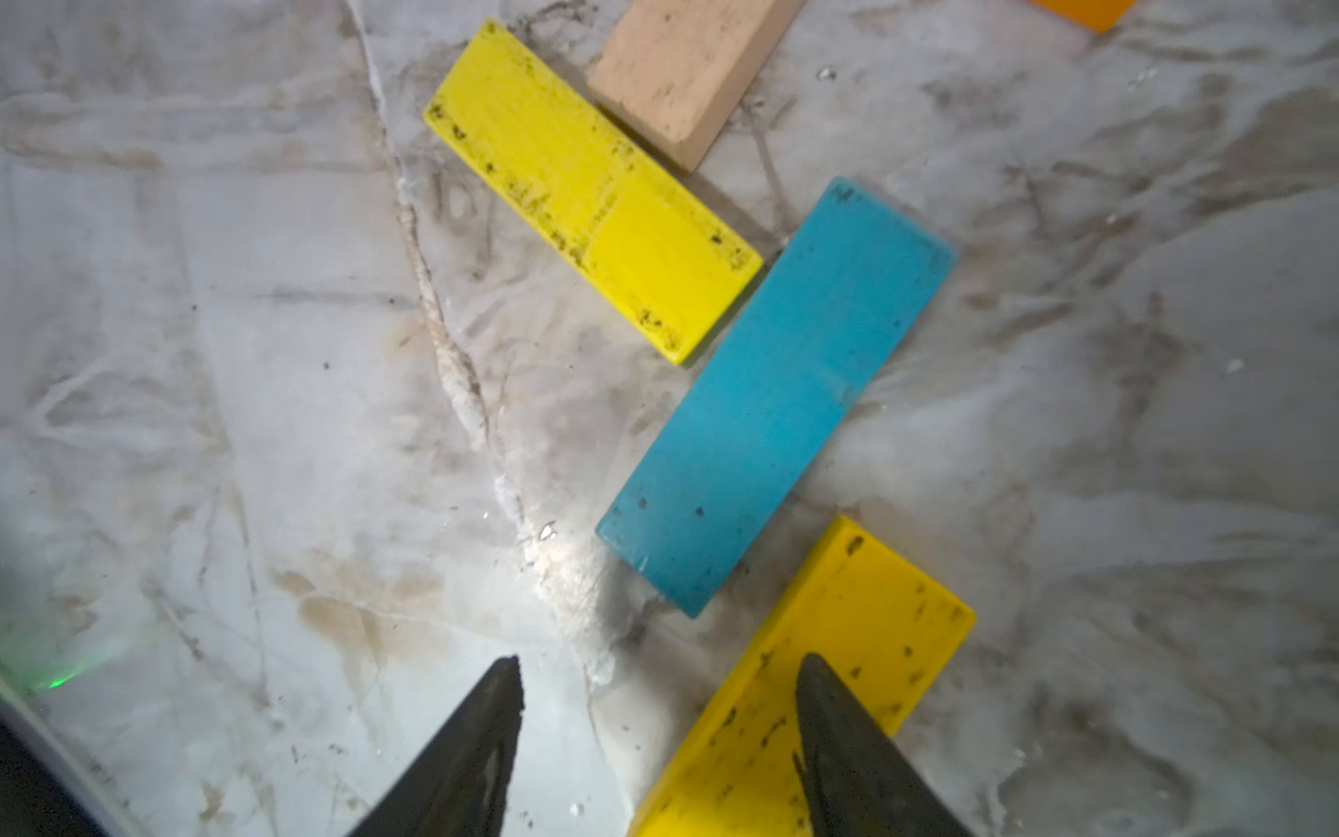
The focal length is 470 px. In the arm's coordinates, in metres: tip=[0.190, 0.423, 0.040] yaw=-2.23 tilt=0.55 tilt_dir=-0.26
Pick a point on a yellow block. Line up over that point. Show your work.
Yellow block: at (856, 636)
Where the gripper would land: (684, 636)
Gap right in the image ≈ 0.038 m
Gap up in the image ≈ 0.008 m
Image right, in the arm's axes = (cos(yaw), sin(yaw)) = (cos(-2.23), sin(-2.23)) = (-0.612, -0.790)
Image up, in the arm's axes = (-sin(yaw), cos(yaw)) = (0.790, -0.612)
Move = gap right × image right + gap up × image up = 0.038 × (-0.612, -0.790) + 0.008 × (0.790, -0.612) = (-0.017, -0.035) m
New position = tip + move = (0.190, 0.423) + (-0.017, -0.035) = (0.173, 0.388) m
Distance to move = √((-0.017)² + (-0.035)²) = 0.039 m
Lined up already (within 0.02 m)? 0.039 ≥ 0.02, so no
